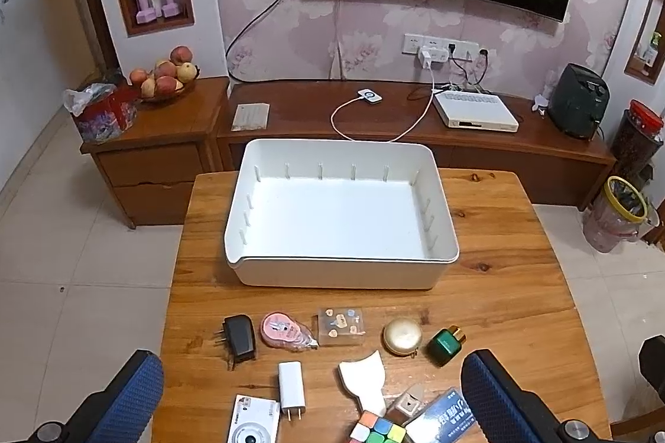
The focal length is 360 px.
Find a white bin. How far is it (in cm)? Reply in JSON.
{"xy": [249, 234], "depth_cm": 56.1}
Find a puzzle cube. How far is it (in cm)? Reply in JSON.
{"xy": [372, 442], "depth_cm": 33.7}
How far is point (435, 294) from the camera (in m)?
0.499
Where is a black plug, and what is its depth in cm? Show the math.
Position in the image: (240, 338)
Opposite edges: (234, 315), (245, 360)
Apparent size = sqrt((245 - 234)^2 + (360 - 315)^2) = 46 px
Actual size ≈ 5.9 cm
Depth = focal length * actual size / apparent size = 360 * 5.9 / 46 = 46.2 cm
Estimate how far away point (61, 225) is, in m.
1.431
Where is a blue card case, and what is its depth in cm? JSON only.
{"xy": [441, 426], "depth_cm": 36.0}
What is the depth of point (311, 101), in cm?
129.6
